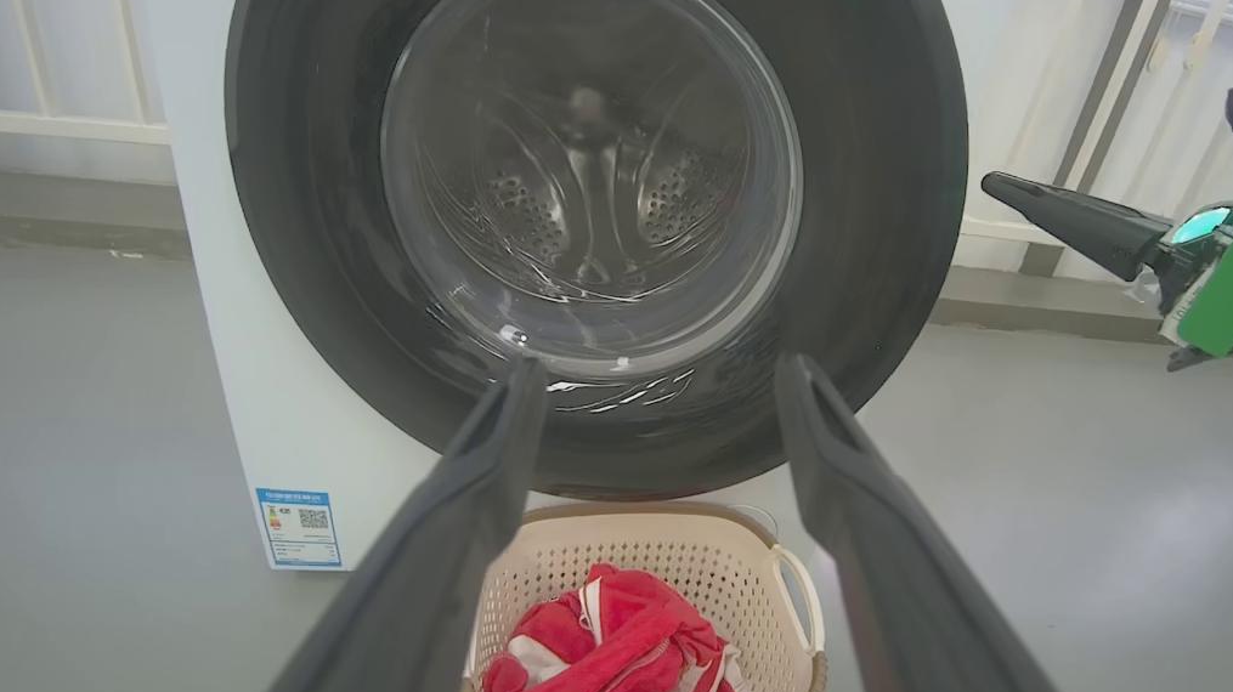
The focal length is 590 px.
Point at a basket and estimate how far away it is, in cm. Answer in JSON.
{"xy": [699, 544], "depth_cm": 59.5}
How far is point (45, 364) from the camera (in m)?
0.85
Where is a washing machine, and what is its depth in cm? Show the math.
Pixel: (564, 80)
Edge pixels: (186, 212), (960, 212)
Size in pixels = 960 − 186 = 774 px
Real size ≈ 53.7 cm
Depth = focal length × real size / size in pixels = 590 × 53.7 / 774 = 40.9 cm
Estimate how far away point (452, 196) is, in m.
0.50
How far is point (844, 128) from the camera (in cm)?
39.6
